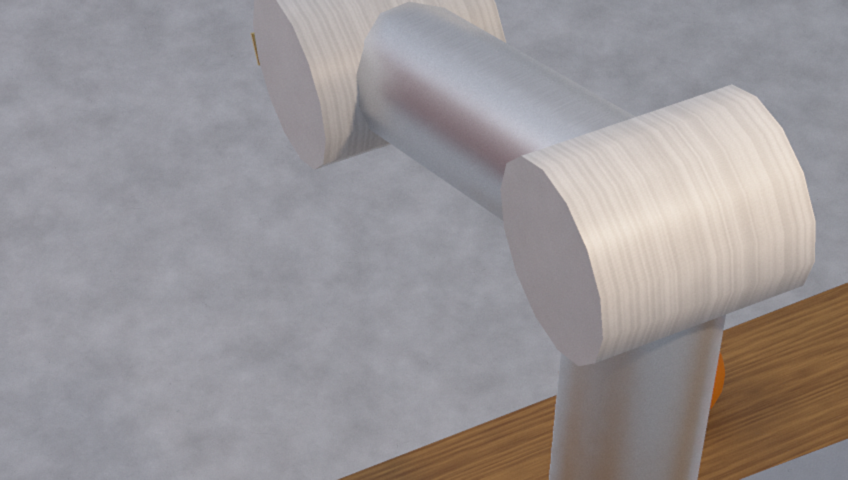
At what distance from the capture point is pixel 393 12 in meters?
1.300

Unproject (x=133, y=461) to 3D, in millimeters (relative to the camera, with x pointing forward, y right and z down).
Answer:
(2613, -329, 251)

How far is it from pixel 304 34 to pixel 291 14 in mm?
16

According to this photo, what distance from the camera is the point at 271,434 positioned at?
2639mm

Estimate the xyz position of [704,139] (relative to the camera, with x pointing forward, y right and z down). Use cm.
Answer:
(109.9, 13.3, -4.8)

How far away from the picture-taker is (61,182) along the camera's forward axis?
114.84 inches

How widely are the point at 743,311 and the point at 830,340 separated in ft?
2.928

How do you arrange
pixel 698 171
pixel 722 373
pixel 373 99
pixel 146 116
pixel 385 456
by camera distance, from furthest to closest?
pixel 146 116 > pixel 385 456 > pixel 722 373 > pixel 373 99 > pixel 698 171

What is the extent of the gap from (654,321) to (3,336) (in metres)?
1.760

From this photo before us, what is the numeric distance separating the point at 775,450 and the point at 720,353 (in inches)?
3.43

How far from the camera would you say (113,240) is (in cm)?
284.8

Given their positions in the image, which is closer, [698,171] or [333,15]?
[698,171]

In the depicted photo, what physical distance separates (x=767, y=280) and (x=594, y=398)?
0.124m

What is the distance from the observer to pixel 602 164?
42.81 inches

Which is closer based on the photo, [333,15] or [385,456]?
[333,15]

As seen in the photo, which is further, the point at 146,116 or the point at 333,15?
the point at 146,116

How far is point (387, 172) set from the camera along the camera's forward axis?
2926mm

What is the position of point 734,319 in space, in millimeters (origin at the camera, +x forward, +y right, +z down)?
(2755, 370, 95)

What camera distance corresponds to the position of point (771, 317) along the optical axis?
1890mm

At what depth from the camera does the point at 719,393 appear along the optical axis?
1.789m

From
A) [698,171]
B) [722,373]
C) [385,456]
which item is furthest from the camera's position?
[385,456]

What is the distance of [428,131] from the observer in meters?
1.233

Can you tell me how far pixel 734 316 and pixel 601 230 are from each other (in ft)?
5.630
